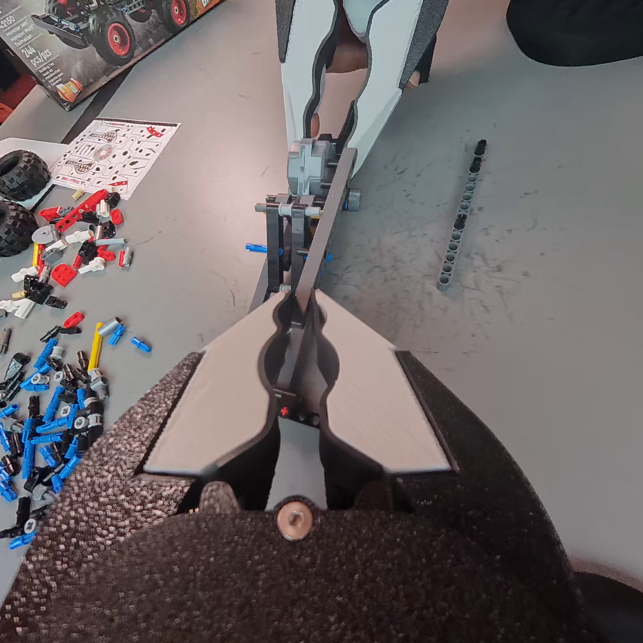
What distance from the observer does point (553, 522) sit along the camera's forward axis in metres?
0.137

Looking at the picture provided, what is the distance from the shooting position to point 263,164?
0.268m

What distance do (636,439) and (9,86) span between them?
8.908 feet

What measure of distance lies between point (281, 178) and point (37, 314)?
0.236 m

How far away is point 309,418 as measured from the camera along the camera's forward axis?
0.168 m

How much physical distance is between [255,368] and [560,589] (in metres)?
0.074

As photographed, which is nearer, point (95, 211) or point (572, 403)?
point (572, 403)

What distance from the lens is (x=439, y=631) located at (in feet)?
0.134

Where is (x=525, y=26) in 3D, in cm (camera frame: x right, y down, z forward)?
(16.0, -23.4, 25.4)

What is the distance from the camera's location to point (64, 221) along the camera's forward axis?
10.98 inches

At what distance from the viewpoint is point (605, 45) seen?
9.11 inches

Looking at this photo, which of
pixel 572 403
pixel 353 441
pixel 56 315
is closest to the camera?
pixel 353 441

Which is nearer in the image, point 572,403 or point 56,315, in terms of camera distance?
point 572,403

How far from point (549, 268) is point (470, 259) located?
0.042 m

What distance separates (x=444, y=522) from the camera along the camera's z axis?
0.056 m

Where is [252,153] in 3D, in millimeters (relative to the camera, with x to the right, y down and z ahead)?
(-65, -154, 277)

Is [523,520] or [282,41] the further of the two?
[282,41]

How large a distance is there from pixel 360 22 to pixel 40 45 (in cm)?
38.0

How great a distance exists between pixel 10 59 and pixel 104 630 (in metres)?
2.699

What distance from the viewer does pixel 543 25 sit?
0.802 feet

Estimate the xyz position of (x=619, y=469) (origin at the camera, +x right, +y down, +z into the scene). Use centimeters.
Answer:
(13.1, 6.5, 14.1)

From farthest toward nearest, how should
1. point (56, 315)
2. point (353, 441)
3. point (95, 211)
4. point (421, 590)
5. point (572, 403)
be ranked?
point (95, 211) → point (56, 315) → point (572, 403) → point (353, 441) → point (421, 590)

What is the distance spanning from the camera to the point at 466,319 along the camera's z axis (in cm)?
18.1
